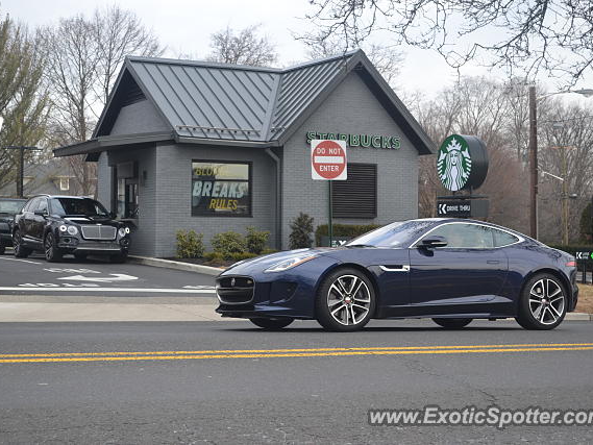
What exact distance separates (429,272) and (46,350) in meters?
4.72

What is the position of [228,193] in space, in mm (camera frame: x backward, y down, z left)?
(-27574, -871, 2023)

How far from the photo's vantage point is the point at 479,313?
37.2ft

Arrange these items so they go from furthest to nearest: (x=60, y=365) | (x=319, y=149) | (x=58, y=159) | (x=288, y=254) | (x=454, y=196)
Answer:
(x=58, y=159) → (x=454, y=196) → (x=319, y=149) → (x=288, y=254) → (x=60, y=365)

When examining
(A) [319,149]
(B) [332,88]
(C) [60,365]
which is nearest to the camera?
(C) [60,365]

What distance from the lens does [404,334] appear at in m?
10.5

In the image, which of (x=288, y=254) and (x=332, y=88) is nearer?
(x=288, y=254)

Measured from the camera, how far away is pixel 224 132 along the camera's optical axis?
26901 mm

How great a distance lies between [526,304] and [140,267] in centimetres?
1423

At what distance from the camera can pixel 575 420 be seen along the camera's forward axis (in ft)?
19.5

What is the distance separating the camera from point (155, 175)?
86.4ft

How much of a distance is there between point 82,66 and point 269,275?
45.3 meters

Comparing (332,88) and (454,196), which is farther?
(332,88)

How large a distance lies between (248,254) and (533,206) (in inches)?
552

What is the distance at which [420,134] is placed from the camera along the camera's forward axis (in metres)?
29.6

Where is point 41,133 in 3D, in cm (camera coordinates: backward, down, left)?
(-5004, -481, 1387)

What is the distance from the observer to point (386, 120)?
29548 millimetres

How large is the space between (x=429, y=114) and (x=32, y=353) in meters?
57.7

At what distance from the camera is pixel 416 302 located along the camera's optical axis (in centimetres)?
1094

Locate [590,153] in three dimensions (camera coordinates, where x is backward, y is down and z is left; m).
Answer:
(-72.63, -5.39, -23.01)

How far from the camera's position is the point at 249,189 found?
2791 centimetres

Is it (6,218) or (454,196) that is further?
(6,218)

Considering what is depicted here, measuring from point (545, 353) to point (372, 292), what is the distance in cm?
235
